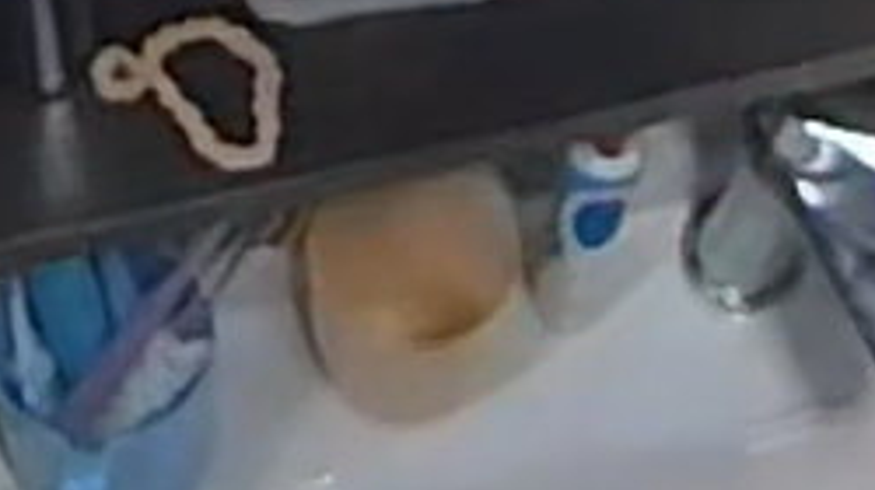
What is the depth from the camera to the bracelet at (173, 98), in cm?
75.8
